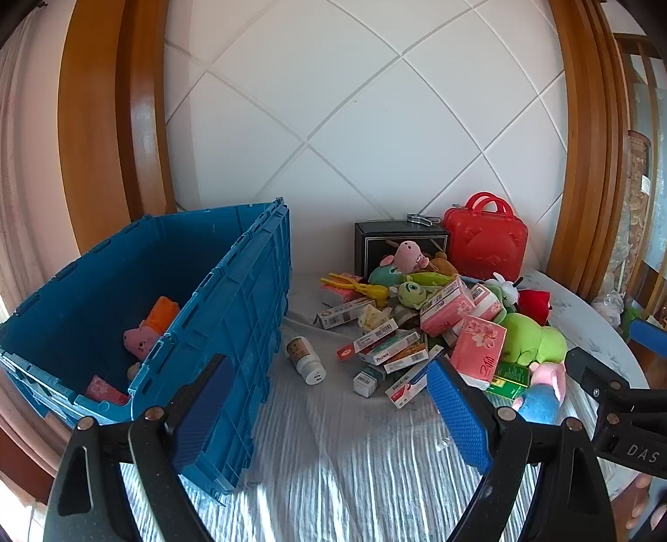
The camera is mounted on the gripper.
the big blue plastic crate seen at 240,320 depth (mm) = 291
the point at 294,164 depth (mm) = 752
the point at 274,111 depth (mm) = 673
the point at 376,94 depth (mm) = 672
the point at 396,399 depth (mm) = 425
